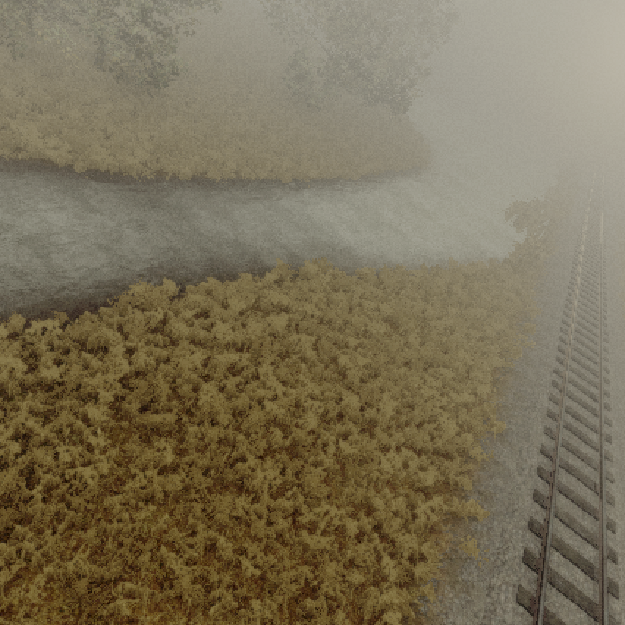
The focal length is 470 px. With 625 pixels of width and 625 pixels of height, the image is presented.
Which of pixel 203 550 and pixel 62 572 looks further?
pixel 203 550

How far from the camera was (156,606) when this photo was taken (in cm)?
898

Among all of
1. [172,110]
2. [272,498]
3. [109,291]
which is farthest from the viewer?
[172,110]

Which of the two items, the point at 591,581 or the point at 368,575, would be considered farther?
the point at 591,581

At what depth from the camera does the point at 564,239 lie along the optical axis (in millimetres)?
33316

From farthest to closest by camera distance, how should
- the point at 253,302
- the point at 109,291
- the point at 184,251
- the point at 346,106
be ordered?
the point at 346,106 → the point at 184,251 → the point at 253,302 → the point at 109,291

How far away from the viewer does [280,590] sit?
9667 millimetres

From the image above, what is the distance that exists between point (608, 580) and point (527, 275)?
17.7 m

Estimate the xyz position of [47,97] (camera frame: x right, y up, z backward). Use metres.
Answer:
(-10.49, 8.72, -19.34)

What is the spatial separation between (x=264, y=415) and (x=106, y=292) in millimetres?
5593

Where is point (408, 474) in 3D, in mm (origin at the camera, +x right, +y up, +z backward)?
(2592, -4167, -12701)

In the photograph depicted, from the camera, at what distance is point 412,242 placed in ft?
78.5

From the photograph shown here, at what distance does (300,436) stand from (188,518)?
317 cm

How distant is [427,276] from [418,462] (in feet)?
32.3

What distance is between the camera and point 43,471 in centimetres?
973

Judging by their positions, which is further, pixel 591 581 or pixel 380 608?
pixel 591 581

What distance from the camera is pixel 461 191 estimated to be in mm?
34437

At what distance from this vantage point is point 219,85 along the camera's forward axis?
29127mm

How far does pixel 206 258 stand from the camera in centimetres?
1638

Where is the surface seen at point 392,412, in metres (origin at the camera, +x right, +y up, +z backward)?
(2.33, -2.77, -13.55)

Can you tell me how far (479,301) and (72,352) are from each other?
626 inches

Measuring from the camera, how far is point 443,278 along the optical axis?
21.3 meters
